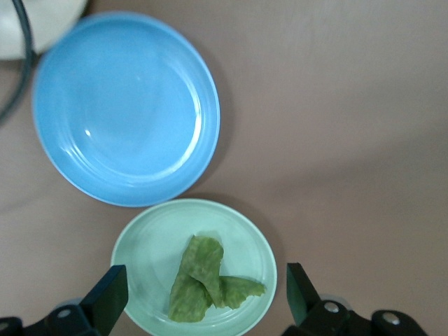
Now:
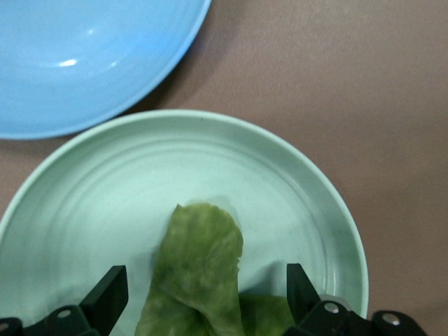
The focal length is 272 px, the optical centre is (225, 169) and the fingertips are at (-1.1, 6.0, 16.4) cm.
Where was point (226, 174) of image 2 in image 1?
[217, 221]
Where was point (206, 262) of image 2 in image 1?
[205, 262]
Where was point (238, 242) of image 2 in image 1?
[220, 252]
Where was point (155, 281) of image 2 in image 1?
[181, 267]
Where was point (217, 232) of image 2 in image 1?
[210, 249]
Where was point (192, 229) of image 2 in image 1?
[199, 247]
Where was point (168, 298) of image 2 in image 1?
[187, 275]
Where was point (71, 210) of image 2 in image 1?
[144, 231]
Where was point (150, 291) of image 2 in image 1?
[179, 271]
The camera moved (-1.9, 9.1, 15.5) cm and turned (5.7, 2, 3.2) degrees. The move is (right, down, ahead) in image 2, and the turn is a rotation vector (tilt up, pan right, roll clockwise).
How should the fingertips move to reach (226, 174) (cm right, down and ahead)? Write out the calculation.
Match in image 1: (217, 221)
Lens distortion: small
Corrected for the turn = (217, 221) rotated by (-5.7, -2, -3.2) degrees = (211, 250)
Shift in y = 250 - 174 = 76 px
Pixels from centre = 250 - 169 = 81 px
Depth = (focal length * move down - pixels from centre * move ahead) / shift = (272 * 9.1 - 81 * 15.5) / 76 = (2475.2 - 1255.5) / 76 = 1219.7 / 76 = 16.0 cm
Right of the camera = (x - centre x) * depth / focal length = (226 - 225) * 16.0 / 272 = 0.1 cm
Down from the camera = (y - centre y) * depth / focal length = (174 - 169) * 16.0 / 272 = 0.3 cm
From the fingertips = (right, down, depth) - fingertips = (0.1, 0.3, 16.0) - (-1.1, 6.0, 16.4) = (1.2, -5.7, -0.4) cm
Between the fingers? no
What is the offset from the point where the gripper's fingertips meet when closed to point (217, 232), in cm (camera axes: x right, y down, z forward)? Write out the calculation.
Match in image 1: (210, 249)
Lens distortion: small
Corrected for the turn = (210, 249) rotated by (-5.7, -2, -3.2) degrees = (205, 281)
Shift in y = 281 - 232 = 49 px
Pixels from centre = 281 - 169 = 112 px
Depth = (focal length * move down - pixels from centre * move ahead) / shift = (272 * 9.1 - 112 * 15.5) / 49 = (2475.2 - 1736) / 49 = 739.2 / 49 = 15.1 cm
Right of the camera = (x - centre x) * depth / focal length = (217 - 225) * 15.1 / 272 = -0.4 cm
Down from the camera = (y - centre y) * depth / focal length = (232 - 169) * 15.1 / 272 = 3.5 cm
From the fingertips = (right, down, depth) - fingertips = (-0.4, 3.5, 15.1) - (-1.1, 6.0, 16.4) = (0.7, -2.5, -1.3) cm
Between the fingers? no
